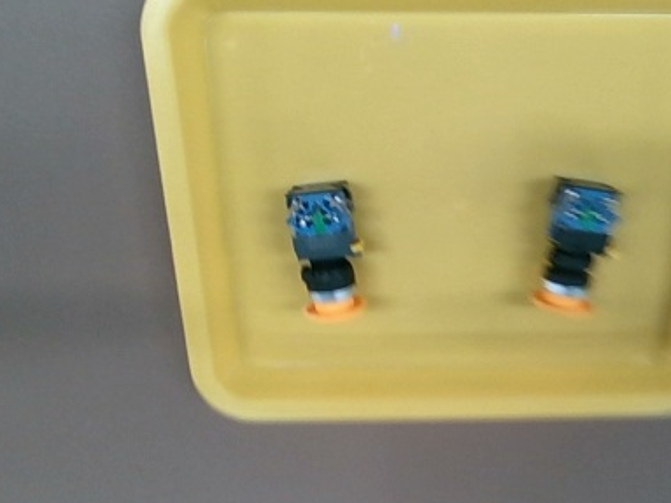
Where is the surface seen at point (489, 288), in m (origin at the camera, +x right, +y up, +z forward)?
(0.098, -0.023, 0.422)

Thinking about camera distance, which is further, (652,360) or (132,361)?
(132,361)

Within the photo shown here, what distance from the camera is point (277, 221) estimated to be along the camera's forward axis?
42.2cm

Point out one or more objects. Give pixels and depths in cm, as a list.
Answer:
- tray [459,99]: 38.7 cm

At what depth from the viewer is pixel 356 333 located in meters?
0.440

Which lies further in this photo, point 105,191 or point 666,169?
point 105,191

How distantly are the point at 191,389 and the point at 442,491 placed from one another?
189mm

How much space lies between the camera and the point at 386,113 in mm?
394

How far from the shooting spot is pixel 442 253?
418 millimetres

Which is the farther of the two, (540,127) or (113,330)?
(113,330)

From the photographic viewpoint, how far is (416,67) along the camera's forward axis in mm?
384

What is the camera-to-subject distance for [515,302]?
0.423 meters

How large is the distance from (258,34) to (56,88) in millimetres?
120

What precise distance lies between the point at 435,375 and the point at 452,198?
0.387 ft

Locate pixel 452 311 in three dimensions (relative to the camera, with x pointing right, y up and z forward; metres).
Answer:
(0.076, -0.038, 0.429)

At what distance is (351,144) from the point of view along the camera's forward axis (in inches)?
15.84

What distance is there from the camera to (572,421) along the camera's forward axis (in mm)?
445

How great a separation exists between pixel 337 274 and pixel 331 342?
0.223 ft
